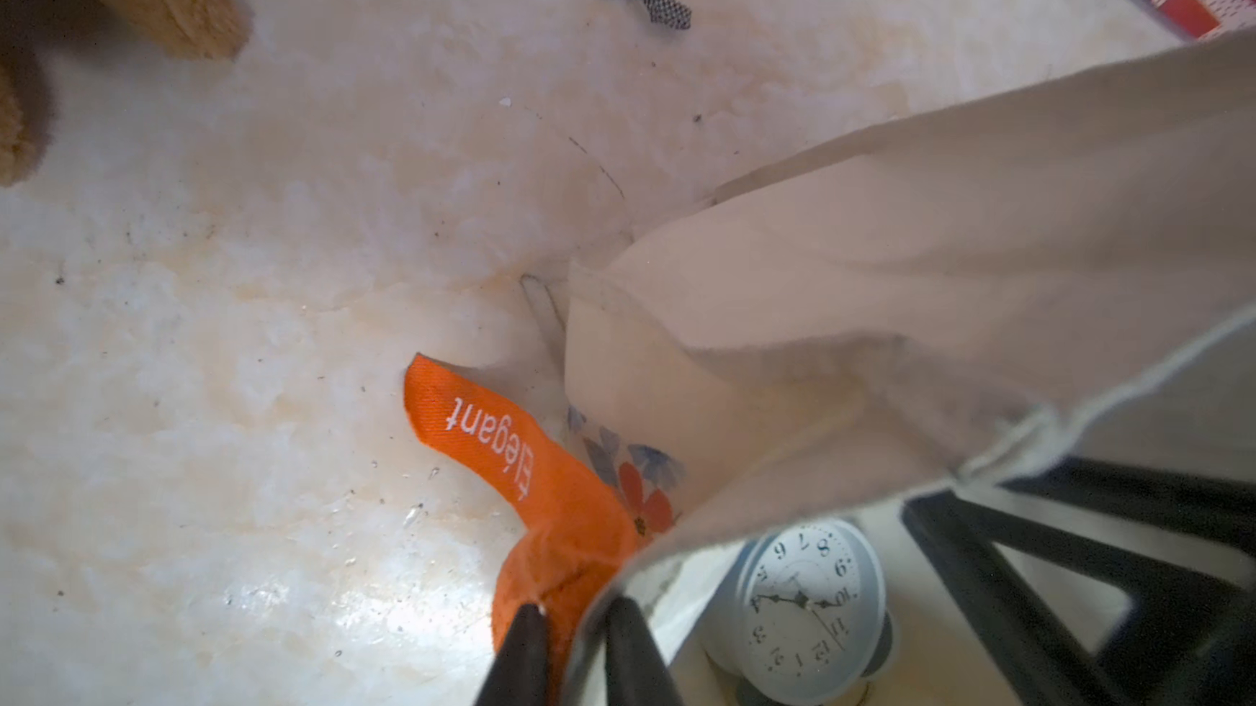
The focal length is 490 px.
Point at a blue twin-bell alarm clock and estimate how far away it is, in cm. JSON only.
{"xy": [797, 629], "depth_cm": 28.3}
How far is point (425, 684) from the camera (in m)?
0.27
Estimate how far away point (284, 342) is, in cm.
24.7
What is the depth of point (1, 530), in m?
0.21
